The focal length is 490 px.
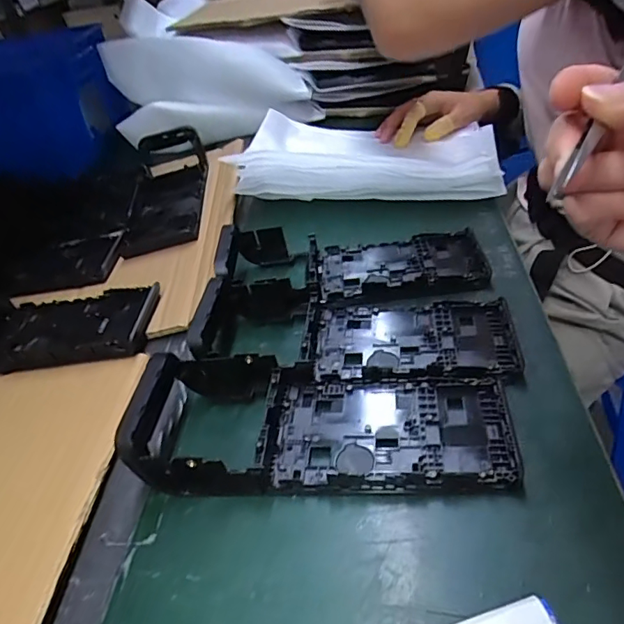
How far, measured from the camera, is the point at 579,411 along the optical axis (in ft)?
0.954

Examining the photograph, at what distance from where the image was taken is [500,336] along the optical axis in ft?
1.113

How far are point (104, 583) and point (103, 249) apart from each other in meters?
0.342

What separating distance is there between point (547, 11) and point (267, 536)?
477 millimetres

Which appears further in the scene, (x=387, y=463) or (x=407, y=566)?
(x=387, y=463)

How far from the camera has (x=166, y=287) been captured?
0.466 metres

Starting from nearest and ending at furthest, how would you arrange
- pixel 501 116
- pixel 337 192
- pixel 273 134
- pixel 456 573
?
pixel 456 573 < pixel 337 192 < pixel 273 134 < pixel 501 116

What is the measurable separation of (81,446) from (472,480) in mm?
261

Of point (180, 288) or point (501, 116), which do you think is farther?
point (501, 116)

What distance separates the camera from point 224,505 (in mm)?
278

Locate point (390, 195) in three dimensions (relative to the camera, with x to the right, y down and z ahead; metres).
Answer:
(0.081, -0.118, 0.501)

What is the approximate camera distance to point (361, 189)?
49.9 cm

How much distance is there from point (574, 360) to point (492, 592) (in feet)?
1.574

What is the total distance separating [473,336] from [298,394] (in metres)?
0.130

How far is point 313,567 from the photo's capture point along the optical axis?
0.243 meters

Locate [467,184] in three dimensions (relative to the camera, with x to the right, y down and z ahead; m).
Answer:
(0.152, -0.124, 0.475)

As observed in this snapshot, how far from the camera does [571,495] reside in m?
0.248

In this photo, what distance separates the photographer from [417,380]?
312 mm

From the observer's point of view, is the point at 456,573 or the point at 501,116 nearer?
the point at 456,573

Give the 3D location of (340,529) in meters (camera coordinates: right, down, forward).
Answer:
(0.015, 0.116, 0.256)

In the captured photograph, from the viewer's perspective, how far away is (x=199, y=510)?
278 mm

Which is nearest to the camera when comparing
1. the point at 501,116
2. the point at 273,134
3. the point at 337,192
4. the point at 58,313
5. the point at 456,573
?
the point at 456,573

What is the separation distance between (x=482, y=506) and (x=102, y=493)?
0.716ft
